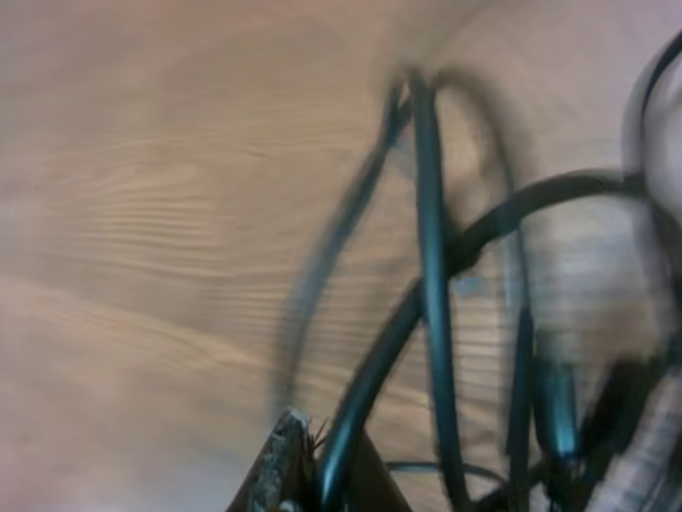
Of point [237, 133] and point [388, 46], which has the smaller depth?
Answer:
point [388, 46]
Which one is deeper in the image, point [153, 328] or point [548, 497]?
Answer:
point [153, 328]
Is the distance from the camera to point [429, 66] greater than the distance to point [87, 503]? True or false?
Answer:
false
